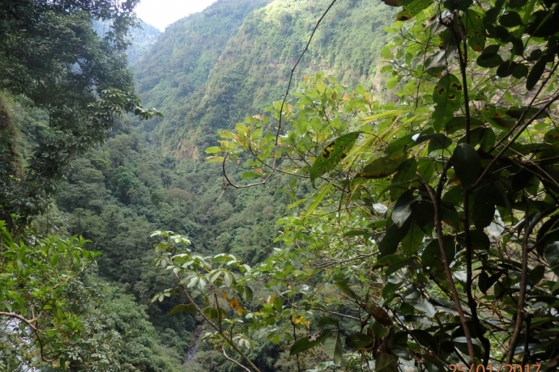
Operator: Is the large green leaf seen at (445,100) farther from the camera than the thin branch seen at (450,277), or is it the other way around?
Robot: large green leaf
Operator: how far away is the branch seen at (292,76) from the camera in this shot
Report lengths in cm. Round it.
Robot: 136
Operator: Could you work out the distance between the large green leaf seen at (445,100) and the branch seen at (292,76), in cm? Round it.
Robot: 48
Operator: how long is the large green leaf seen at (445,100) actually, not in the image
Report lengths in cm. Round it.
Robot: 18
